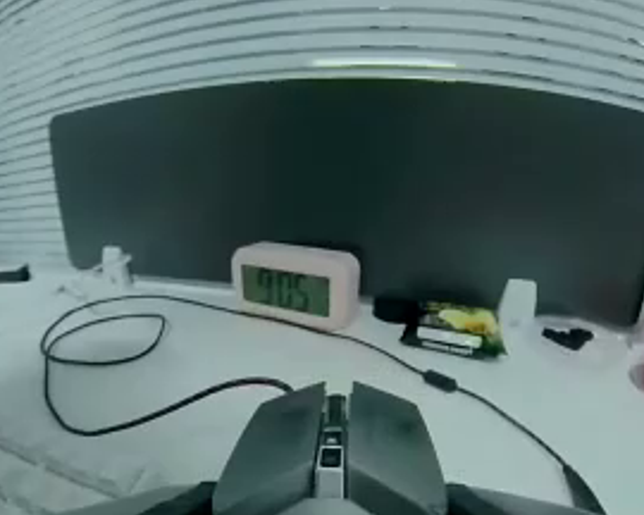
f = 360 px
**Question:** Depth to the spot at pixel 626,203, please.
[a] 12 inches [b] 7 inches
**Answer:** a

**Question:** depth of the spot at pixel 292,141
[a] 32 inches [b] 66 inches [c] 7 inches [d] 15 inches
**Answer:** d

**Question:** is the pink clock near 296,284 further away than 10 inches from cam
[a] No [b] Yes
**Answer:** b

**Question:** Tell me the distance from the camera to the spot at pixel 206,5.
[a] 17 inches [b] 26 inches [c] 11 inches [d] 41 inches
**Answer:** a

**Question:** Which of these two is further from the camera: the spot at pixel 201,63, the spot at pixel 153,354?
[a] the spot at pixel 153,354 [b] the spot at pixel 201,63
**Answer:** b

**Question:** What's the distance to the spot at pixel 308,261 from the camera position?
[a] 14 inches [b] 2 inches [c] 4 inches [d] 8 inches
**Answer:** a

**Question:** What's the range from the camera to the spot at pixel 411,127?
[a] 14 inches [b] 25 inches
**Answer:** a

